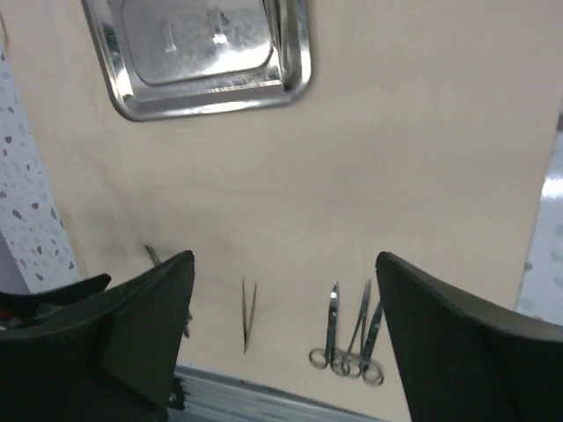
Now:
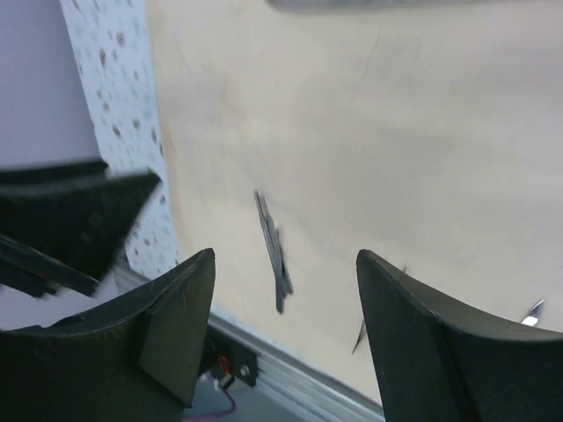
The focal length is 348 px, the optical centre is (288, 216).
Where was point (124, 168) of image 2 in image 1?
[29, 244]
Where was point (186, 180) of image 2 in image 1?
[89, 246]
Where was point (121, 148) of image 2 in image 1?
[24, 227]
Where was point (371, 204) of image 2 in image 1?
[225, 239]
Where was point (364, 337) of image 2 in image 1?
[249, 338]
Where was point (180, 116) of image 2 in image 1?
[73, 196]
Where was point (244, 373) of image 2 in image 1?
[171, 400]
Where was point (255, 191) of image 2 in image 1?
[145, 245]
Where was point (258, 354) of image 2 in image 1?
[180, 379]
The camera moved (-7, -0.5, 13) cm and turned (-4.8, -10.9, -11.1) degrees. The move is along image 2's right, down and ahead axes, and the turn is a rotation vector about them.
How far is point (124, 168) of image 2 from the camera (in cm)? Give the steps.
In image 1: (29, 244)
Lens distortion: small
Without the rotation = (29, 244) rotated by (4.8, 10.9, 11.1) degrees = (122, 174)
Disparity in y = 174 − 168 = 6 px, too small to triangulate
Depth ≈ 54.6 cm
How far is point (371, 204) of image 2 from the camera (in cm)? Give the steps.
In image 1: (225, 239)
Lens distortion: small
Without the rotation = (225, 239) rotated by (4.8, 10.9, 11.1) degrees = (291, 204)
Disparity in x = 291 − 371 = -80 px
Pixels from centre = 291 − 288 = 3 px
Depth = (focal length × move right − pixels from centre × move ahead) / disparity = (348 × (-7) − 3 × 13) / (-80) = (-2436 − 39) / (-80) = -2475 / (-80) = 30.9 cm
